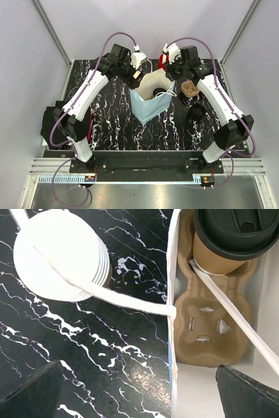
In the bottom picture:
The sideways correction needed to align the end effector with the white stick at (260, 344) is 0.116 m right.
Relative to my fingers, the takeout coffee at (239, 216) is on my right.
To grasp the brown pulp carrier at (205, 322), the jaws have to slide right.
